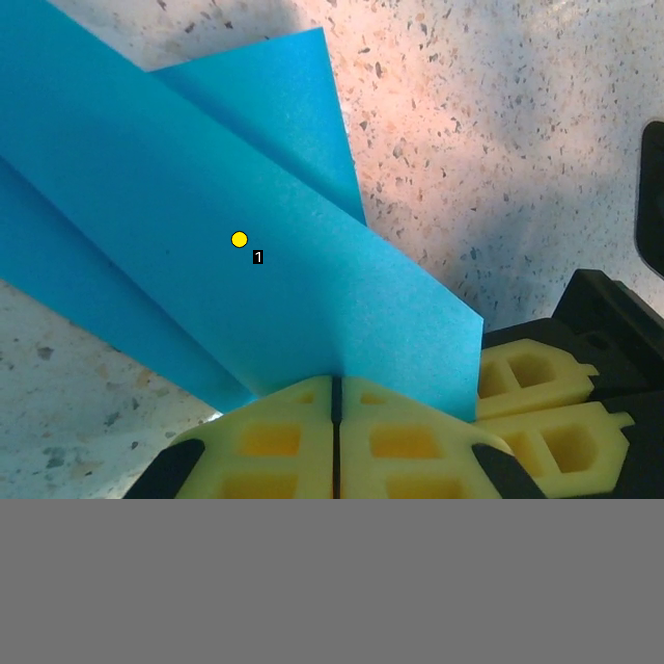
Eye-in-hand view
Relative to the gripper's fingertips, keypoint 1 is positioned 19 mm to the left, 39 mm up and 2 mm forward.
